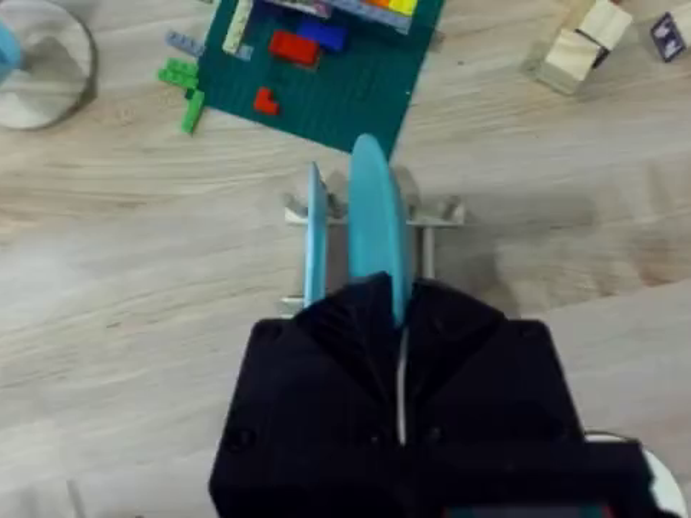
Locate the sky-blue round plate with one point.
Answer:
[369,216]

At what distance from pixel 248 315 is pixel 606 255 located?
26.3 cm

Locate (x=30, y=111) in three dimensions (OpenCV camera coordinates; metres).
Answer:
(-0.231, -0.109, 0.410)

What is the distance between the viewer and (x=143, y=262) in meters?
0.401

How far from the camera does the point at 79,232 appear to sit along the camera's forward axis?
408mm

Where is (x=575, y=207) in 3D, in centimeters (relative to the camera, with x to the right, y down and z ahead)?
(16.8, -3.7, 37.1)

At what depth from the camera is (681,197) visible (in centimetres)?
36.3

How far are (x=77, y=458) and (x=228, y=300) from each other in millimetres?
153

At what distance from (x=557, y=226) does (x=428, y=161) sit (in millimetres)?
106

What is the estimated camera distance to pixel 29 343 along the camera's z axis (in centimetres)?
40.5

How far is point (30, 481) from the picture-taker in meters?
0.396

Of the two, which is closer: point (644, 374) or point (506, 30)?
point (644, 374)

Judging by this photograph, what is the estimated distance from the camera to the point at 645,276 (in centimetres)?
36.2

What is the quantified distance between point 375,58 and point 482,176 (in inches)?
4.71

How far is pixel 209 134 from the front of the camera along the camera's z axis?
0.404 meters

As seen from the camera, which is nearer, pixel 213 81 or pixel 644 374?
pixel 644 374

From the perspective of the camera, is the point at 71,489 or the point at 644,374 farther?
the point at 71,489

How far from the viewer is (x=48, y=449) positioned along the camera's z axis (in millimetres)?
397
